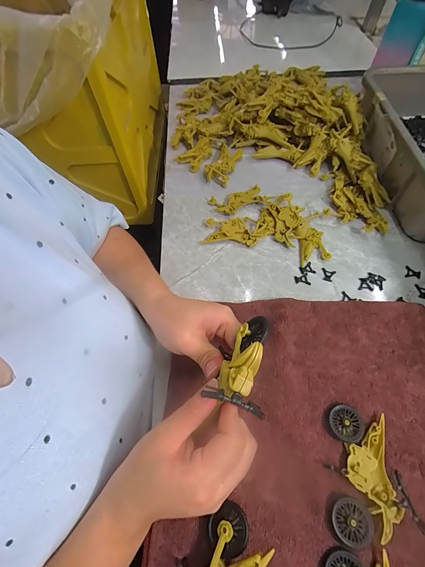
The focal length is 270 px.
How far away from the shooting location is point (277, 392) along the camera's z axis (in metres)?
0.311

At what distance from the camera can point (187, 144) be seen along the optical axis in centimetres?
55.8

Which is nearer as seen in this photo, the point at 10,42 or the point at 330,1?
the point at 10,42

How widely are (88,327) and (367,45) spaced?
1246 mm

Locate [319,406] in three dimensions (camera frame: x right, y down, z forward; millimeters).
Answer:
(124, 143, 309)

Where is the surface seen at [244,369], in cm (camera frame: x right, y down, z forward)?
(2.4, 6.4, 19.8)

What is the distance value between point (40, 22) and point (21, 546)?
0.486 metres

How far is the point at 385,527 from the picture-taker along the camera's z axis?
24.8 centimetres

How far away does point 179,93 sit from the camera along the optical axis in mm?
682

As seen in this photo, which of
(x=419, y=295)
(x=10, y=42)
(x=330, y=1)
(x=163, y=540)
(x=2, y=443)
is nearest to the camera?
(x=2, y=443)

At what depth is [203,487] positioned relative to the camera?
174mm

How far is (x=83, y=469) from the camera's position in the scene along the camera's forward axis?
0.672ft

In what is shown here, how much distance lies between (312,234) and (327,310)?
0.135 metres

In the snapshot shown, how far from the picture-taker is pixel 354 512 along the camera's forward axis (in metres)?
0.255

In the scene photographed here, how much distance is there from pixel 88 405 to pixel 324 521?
248mm

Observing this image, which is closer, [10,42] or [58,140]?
[10,42]

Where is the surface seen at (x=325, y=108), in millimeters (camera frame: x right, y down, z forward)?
(218, -338, 515)

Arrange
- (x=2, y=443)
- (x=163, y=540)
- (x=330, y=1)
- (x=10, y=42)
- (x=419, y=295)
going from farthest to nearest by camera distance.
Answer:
(x=330, y=1) > (x=419, y=295) > (x=10, y=42) > (x=163, y=540) > (x=2, y=443)

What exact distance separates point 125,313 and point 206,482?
16.6cm

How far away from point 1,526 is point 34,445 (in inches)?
1.69

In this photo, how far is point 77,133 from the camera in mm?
428

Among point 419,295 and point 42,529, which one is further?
point 419,295

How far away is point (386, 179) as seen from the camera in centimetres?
46.6
